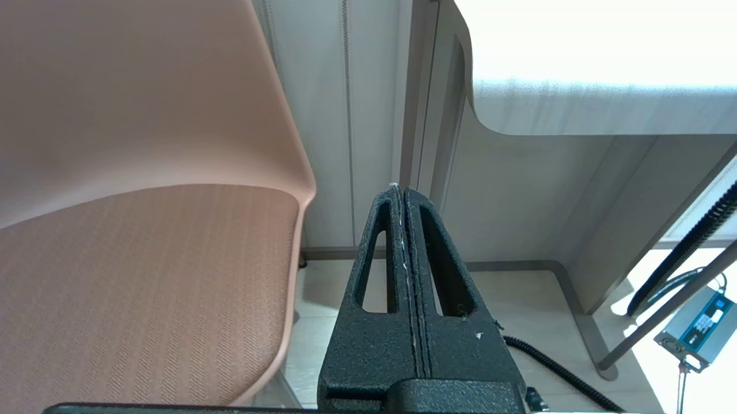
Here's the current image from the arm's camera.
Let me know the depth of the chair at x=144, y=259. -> 47.8 centimeters.
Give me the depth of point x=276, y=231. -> 50.0 centimeters.
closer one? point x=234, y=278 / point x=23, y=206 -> Point x=234, y=278.
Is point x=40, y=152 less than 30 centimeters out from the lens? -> No.
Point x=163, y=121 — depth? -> 53.5 centimeters.
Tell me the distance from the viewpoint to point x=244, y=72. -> 49.9 centimeters.
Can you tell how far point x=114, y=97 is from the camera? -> 50.0 centimeters.
